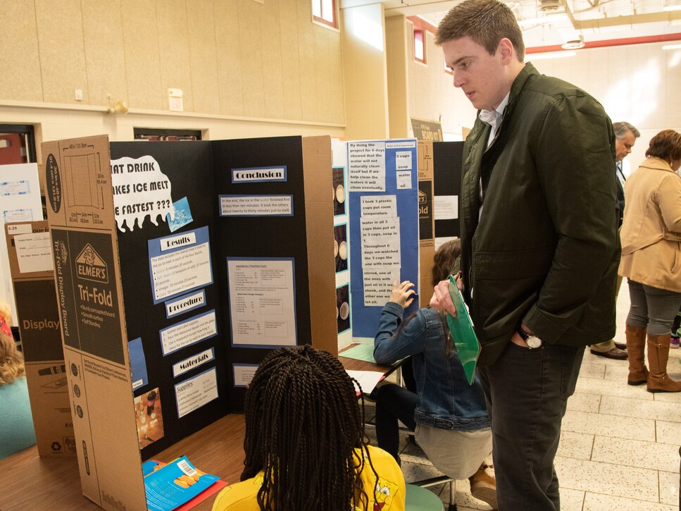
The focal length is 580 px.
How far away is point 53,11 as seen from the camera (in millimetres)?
4576

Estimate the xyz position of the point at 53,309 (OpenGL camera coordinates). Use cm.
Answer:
(-85, -16, -174)

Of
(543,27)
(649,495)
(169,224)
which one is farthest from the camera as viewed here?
(543,27)

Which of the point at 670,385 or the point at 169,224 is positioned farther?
the point at 670,385

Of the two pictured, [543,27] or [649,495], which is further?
[543,27]

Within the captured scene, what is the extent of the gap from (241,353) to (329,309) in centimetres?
34

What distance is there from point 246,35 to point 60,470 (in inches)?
246

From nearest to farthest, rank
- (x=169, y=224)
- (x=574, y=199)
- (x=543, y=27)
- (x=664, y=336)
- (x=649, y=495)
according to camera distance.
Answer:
(x=574, y=199) → (x=169, y=224) → (x=649, y=495) → (x=664, y=336) → (x=543, y=27)

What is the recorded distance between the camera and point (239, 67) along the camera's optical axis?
6.92 m

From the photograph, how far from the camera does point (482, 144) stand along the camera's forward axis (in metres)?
1.80

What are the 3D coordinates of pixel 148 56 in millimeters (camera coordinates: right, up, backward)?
(-1831, 1905, -5567)

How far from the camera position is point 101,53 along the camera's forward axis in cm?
505

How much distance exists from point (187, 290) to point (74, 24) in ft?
12.9

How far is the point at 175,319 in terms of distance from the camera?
1.82m

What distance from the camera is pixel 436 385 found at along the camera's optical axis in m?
2.38

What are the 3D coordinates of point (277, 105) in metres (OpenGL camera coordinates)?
(-0.83, 1.98, -7.68)

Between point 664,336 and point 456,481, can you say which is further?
point 664,336

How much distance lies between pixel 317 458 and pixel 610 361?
4.36 meters

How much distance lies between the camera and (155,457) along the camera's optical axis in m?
1.78

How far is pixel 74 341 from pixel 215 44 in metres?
5.69

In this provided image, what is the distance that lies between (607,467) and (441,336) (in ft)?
4.95

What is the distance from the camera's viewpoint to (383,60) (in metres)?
9.29

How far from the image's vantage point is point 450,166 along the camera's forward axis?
3200mm
